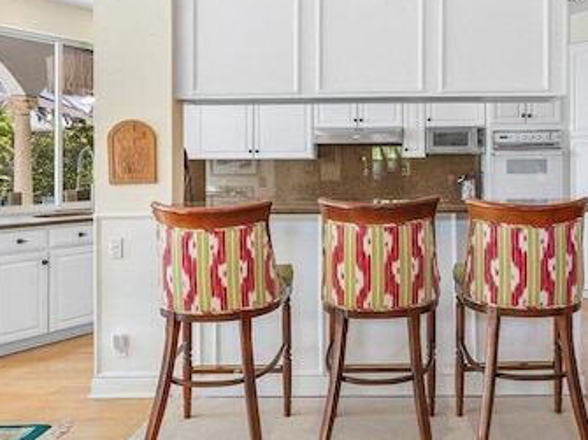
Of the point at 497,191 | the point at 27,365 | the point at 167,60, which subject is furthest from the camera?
the point at 497,191

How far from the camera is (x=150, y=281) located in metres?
3.25

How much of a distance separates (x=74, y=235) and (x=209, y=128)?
4.75ft

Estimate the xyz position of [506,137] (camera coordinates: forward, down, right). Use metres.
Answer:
(4.67, -0.72, 1.87)

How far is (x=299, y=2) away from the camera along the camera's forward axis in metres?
3.05

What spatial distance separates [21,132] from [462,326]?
3985 millimetres

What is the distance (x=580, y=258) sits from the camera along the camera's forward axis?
2107 mm

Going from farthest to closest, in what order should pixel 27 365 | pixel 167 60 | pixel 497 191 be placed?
pixel 497 191
pixel 27 365
pixel 167 60

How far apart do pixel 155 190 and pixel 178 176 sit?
15 cm

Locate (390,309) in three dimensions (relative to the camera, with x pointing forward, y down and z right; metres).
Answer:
(2.19, 0.35, 0.39)

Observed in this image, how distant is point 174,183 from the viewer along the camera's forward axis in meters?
3.26

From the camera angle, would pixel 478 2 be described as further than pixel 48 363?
No

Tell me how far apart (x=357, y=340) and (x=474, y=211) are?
3.82 feet

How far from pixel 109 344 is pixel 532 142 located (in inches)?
142

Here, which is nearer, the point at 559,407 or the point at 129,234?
the point at 559,407

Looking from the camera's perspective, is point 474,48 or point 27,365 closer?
point 474,48

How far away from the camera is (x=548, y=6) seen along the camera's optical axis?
279 cm

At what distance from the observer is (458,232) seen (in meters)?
2.92

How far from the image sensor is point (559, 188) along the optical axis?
15.5 feet

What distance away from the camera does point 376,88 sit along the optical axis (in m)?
3.01

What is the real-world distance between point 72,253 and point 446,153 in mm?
3039

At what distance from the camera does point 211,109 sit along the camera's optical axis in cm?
516

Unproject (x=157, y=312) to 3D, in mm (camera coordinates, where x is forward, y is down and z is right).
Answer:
(3227, 493, -712)
